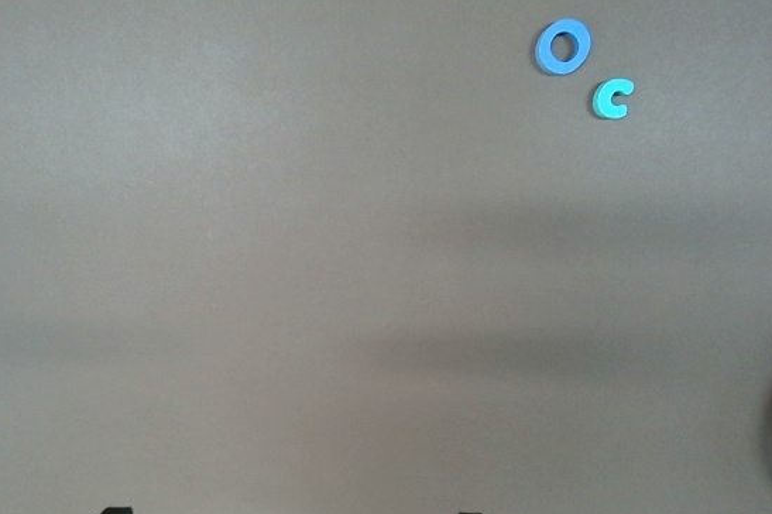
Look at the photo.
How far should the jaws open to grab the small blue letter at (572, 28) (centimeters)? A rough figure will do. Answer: 4 cm
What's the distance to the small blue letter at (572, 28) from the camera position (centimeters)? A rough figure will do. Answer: 36 cm
